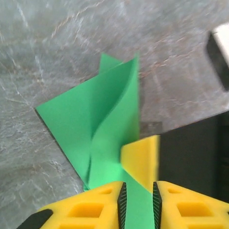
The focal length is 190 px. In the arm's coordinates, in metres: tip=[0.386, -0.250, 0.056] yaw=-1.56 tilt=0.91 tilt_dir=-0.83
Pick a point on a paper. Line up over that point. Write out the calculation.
Paper: at (110, 113)
Going straight down, the gripper lands at: (92, 177)
Error right in the image ≈ 0.012 m
Error up in the image ≈ 0.043 m
Image right, in the arm's axes = (cos(yaw), sin(yaw)) = (cos(-1.56), sin(-1.56)) = (0.011, -1.000)
Image up, in the arm's axes = (-sin(yaw), cos(yaw)) = (1.000, 0.011)
Move = error right × image right + error up × image up = 0.012 × (0.011, -1.000) + 0.043 × (1.000, 0.011) = (0.043, -0.012) m
Target = tip + move = (0.386, -0.250) + (0.043, -0.012) = (0.429, -0.262) m
Length of the move = √(0.043² + (-0.012)²) = 0.045 m
Lined up already (within 0.02 m)? 0.045 ≥ 0.02, so no
